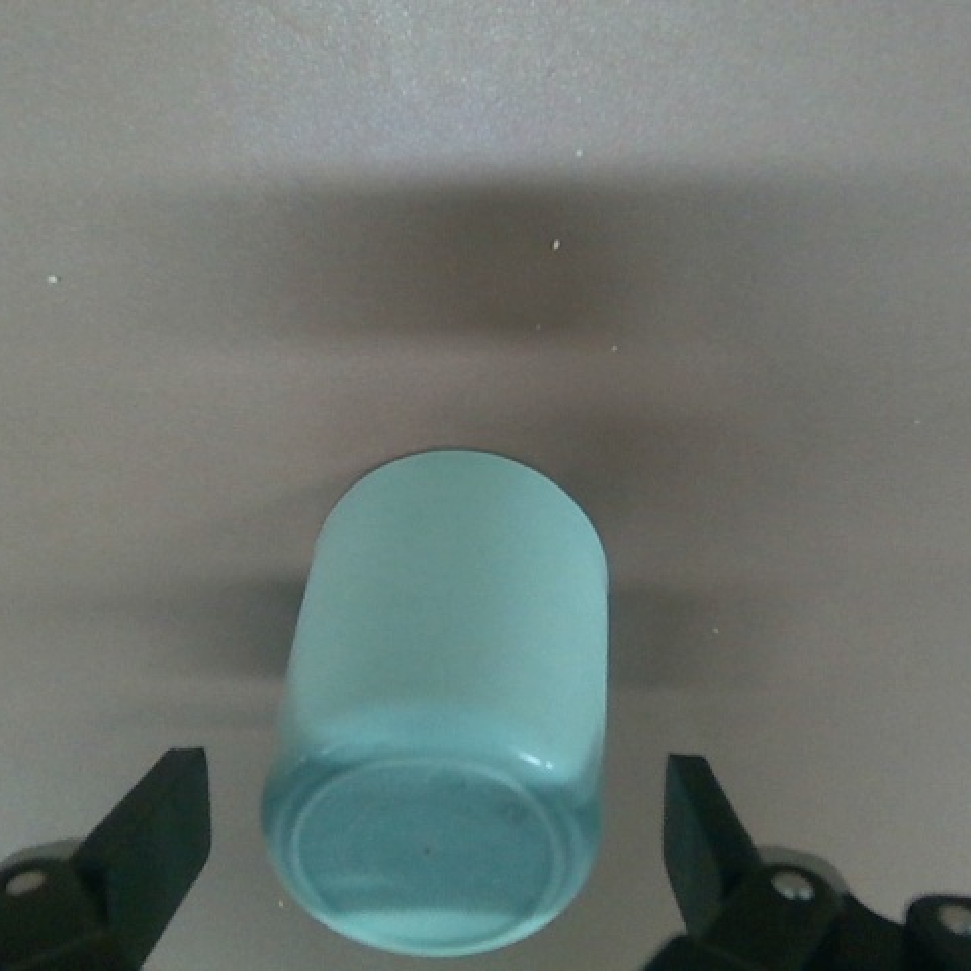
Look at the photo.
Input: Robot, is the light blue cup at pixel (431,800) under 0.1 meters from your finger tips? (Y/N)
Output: Y
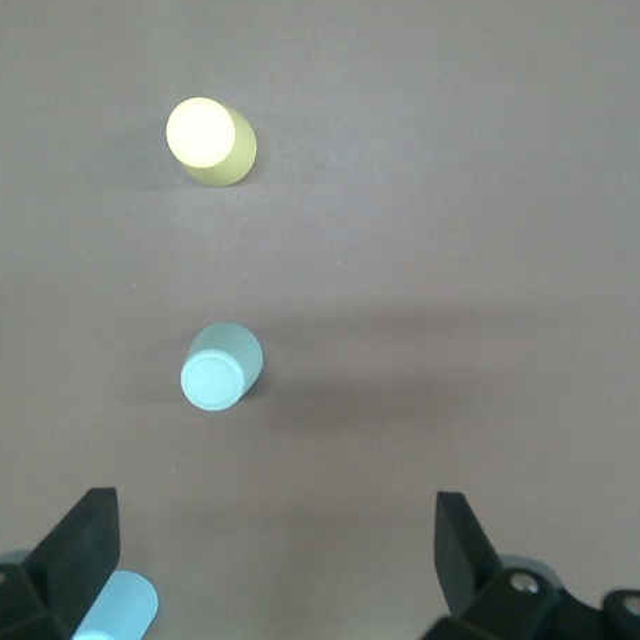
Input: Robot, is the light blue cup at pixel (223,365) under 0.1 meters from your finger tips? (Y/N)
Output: N
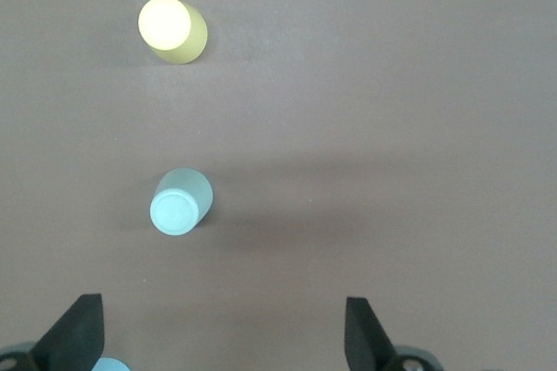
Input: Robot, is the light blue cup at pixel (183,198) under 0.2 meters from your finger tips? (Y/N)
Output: N
